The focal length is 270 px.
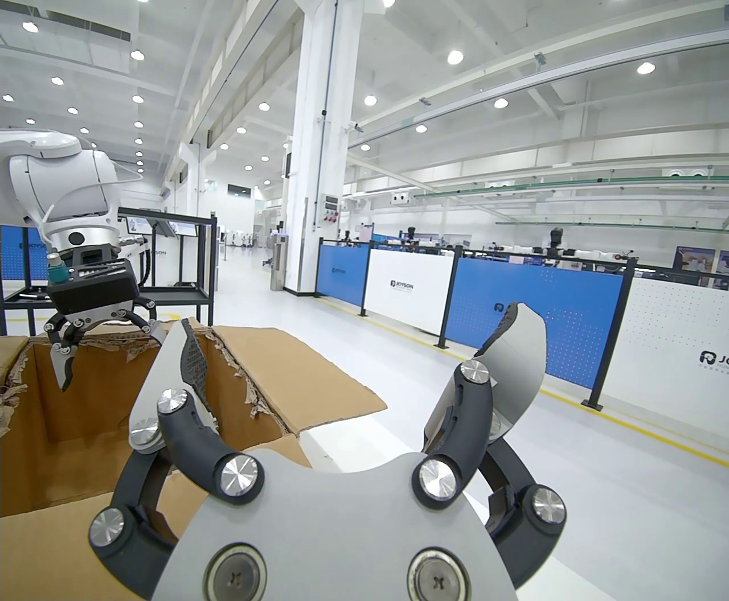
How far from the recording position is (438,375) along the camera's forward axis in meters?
2.312

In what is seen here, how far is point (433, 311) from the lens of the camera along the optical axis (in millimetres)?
3280

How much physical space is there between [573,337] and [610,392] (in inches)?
18.57

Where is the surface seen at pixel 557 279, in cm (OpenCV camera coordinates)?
(185.5, -17.5, 223.2)

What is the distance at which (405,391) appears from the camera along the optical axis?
198.8 cm

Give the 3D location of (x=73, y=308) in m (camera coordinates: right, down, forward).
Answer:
(-0.292, 0.008, 0.300)

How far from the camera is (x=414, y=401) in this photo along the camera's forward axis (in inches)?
74.06

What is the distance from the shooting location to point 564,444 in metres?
1.549

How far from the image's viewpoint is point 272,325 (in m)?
3.102

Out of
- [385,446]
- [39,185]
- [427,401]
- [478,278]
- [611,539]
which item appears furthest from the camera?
[478,278]

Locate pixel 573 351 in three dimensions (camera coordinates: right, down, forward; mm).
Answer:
(1935, 425, 2156)

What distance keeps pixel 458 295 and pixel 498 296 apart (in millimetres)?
445

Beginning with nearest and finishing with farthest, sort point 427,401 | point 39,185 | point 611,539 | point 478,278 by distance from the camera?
point 39,185 < point 611,539 < point 427,401 < point 478,278

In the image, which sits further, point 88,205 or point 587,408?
point 587,408

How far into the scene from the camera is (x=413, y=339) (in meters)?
3.154

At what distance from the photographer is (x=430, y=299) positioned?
330.4 centimetres

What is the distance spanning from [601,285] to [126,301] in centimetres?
283.2

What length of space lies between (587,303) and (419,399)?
5.261ft

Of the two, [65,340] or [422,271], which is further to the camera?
[422,271]

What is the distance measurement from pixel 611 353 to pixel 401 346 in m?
1.748

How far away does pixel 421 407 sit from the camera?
1807mm

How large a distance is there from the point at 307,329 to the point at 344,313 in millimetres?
953

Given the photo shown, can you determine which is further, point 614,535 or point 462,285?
point 462,285
